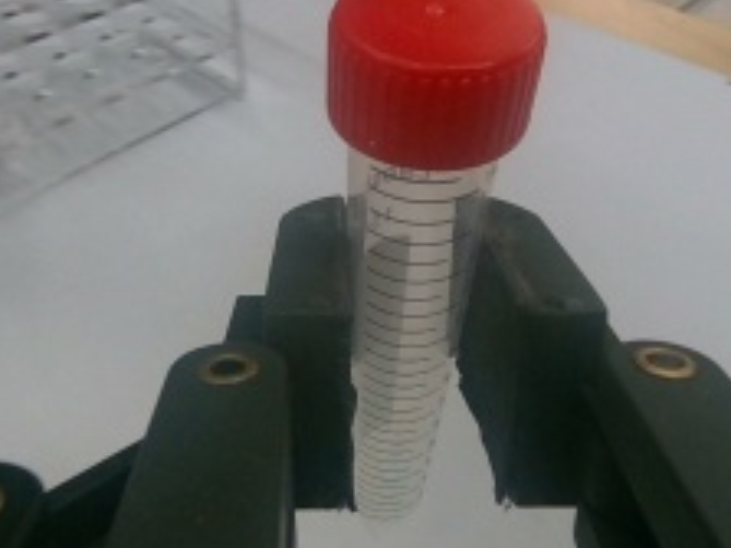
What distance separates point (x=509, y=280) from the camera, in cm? I'd estimate 8.0 centimetres.
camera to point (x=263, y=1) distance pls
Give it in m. Looks like 0.423 metres.
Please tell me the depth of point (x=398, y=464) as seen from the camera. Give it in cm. Estimated at 11.1 centimetres.
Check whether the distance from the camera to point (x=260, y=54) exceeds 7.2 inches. Yes
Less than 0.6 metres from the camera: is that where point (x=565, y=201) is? Yes
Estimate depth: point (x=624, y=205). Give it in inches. Around 11.9 inches.
